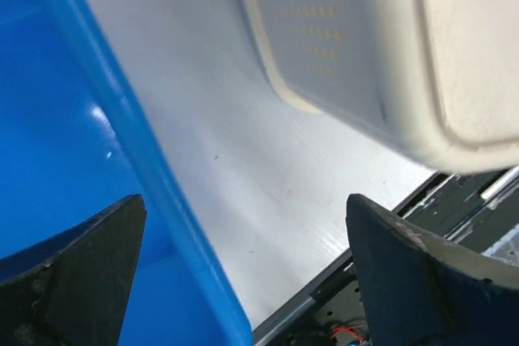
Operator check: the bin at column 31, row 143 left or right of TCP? left
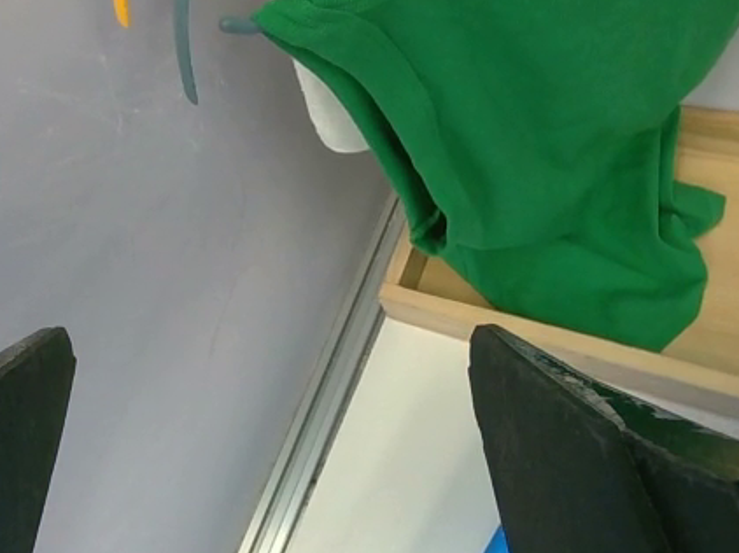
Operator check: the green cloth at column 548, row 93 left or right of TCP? right
